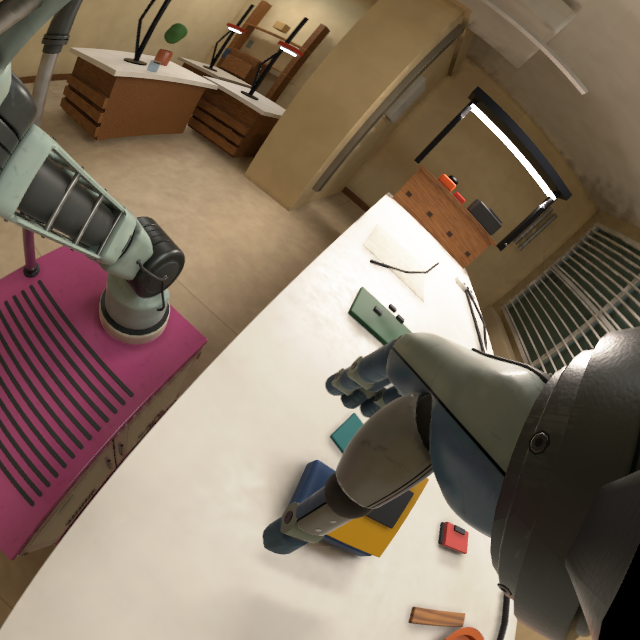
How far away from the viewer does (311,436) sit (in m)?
0.513

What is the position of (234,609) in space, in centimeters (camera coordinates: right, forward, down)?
(-11.7, 23.8, 39.5)

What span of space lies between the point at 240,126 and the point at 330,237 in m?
1.706

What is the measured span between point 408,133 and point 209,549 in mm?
5327

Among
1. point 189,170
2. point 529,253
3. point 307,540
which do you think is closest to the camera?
point 307,540

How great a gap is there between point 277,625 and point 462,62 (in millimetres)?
5699

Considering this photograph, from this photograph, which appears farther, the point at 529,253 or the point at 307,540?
the point at 529,253

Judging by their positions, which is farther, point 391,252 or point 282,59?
point 282,59

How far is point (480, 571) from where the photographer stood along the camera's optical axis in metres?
0.495

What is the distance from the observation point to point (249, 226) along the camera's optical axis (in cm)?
236.2

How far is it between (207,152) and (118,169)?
1326 mm

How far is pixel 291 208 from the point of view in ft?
9.865

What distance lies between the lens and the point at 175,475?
0.329m

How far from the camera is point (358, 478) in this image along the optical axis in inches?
2.91

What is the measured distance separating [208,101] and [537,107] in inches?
183.49

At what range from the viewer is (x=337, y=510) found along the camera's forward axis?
0.257ft

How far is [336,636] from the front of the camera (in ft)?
0.861

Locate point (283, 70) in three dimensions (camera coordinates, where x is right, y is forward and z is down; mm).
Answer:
(-635, 3661, -4337)

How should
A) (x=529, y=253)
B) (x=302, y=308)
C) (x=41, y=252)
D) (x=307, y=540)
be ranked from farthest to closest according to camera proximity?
1. (x=529, y=253)
2. (x=41, y=252)
3. (x=302, y=308)
4. (x=307, y=540)

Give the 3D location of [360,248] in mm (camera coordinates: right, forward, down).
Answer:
(179, 1241, -317)

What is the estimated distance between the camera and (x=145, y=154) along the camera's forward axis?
6.813 ft

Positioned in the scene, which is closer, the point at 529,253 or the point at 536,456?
the point at 536,456

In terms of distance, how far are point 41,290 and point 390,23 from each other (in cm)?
325.3
